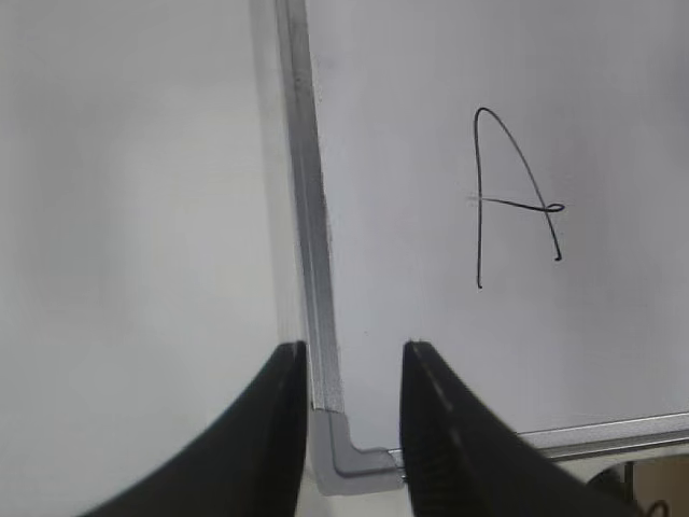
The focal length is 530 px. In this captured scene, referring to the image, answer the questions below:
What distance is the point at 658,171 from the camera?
13.63 inches

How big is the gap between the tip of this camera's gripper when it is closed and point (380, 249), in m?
0.20

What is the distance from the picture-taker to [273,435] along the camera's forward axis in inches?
3.16

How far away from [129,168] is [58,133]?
45mm

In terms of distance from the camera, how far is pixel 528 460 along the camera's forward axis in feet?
0.24

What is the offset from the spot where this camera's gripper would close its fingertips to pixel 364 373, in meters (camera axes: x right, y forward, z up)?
(0.009, 0.193, -0.043)

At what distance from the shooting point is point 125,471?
0.30m

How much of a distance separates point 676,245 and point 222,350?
0.956 feet

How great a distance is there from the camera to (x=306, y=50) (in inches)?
13.03

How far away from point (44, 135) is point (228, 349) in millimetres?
164

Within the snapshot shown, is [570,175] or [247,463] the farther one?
[570,175]

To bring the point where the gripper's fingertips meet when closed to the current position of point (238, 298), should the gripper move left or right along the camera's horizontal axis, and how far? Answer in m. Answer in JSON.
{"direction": "left", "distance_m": 0.065}

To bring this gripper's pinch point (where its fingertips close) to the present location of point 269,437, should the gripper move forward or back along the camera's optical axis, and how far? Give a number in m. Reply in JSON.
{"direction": "back", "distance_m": 0.041}

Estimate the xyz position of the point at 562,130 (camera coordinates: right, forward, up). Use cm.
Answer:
(14.0, 34.2, 7.1)

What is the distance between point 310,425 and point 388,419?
45mm

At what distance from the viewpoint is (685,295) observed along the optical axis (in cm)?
33.9

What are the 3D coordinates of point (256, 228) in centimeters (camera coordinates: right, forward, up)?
(-5.3, 31.6, 0.7)

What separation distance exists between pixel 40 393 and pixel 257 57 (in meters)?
0.23

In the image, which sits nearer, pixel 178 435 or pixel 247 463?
pixel 247 463

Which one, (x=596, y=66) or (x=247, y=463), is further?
(x=596, y=66)

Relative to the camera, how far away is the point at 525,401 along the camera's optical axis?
0.32 m

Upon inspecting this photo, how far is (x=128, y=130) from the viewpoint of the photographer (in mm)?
315

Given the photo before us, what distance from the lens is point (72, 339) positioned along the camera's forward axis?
0.982 feet

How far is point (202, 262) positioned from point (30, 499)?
0.513ft

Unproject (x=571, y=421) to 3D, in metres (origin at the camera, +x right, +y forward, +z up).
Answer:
(0.137, 0.323, -0.109)
